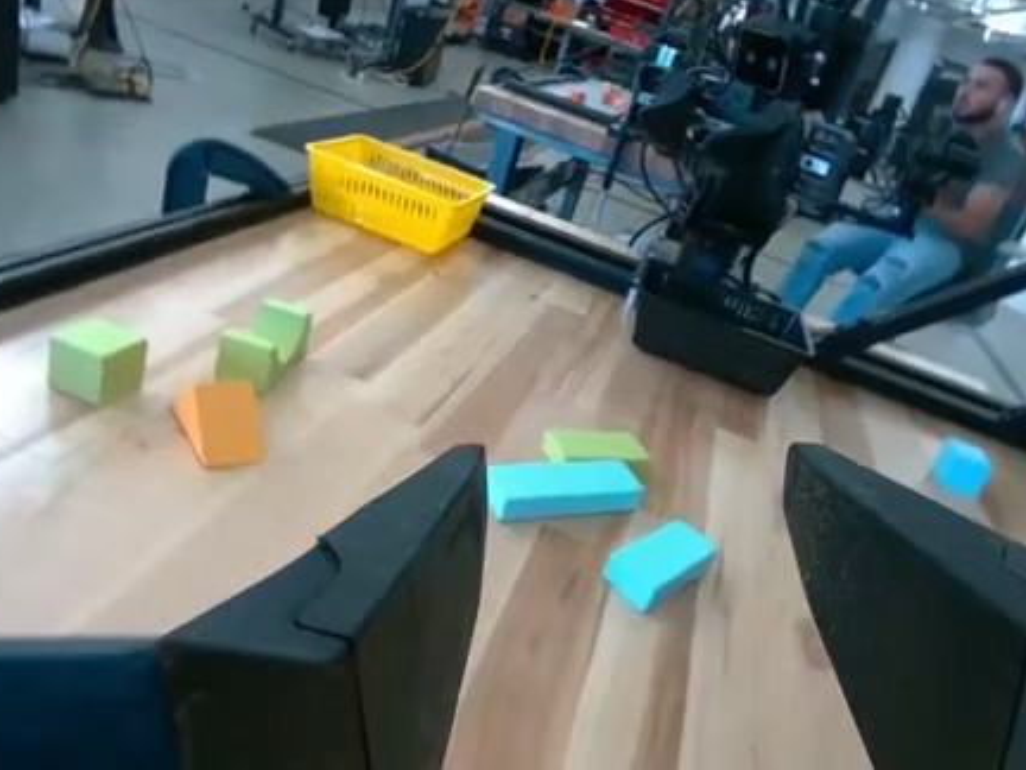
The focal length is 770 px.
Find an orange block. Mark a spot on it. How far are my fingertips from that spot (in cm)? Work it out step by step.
Where the fingertips would meet: at (649, 484), depth ~ 11.0 cm
Orange block: at (217, 409), depth ~ 37.0 cm
Ahead = object depth - fingertip depth = 37.0 - 11.0 = 26.0 cm
Right of the fingertips ~ -18.4 cm
Down from the fingertips ~ 1.0 cm
Distance = sqrt(ahead**2 + right**2 + down**2) = sqrt(26.0**2 + (-18.4)**2 + 1.0**2) = 31.9 cm
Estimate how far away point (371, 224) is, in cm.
69.2
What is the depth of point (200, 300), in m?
0.492
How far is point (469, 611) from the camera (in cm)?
9.2
